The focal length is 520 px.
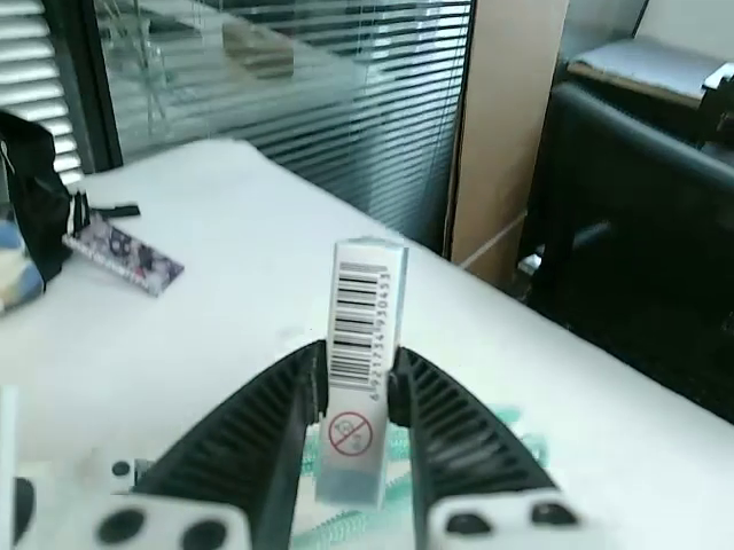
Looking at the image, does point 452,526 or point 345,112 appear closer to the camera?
point 452,526

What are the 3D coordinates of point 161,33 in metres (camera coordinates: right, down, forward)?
(-0.266, -0.296, 0.635)

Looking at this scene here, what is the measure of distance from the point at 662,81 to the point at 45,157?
4.257 ft

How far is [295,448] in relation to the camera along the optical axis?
10.2 centimetres

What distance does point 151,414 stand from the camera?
0.383m

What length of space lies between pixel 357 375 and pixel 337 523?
246 millimetres

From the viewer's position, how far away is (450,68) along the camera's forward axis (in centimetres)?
106.6

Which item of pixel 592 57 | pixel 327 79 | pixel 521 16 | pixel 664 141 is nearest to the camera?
pixel 664 141

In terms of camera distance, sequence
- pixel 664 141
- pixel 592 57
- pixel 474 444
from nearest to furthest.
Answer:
pixel 474 444, pixel 664 141, pixel 592 57

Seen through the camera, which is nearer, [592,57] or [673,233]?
[673,233]

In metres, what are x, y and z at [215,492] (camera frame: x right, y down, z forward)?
(-0.025, 0.033, 0.080)

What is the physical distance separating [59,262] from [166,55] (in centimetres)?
31.7

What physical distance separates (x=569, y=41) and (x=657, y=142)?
99.6 centimetres

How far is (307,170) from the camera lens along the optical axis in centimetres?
92.4

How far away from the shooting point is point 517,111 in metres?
1.204

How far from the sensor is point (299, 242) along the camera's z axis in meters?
0.575

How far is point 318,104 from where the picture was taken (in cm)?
87.4

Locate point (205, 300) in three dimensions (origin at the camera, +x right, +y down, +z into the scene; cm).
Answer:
(-16.2, 2.4, 48.6)

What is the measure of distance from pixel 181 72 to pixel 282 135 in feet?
0.663

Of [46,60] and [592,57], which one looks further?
[592,57]

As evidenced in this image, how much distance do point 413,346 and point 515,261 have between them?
119.1 cm

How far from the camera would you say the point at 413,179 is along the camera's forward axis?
1.162 metres

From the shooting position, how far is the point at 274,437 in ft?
0.309
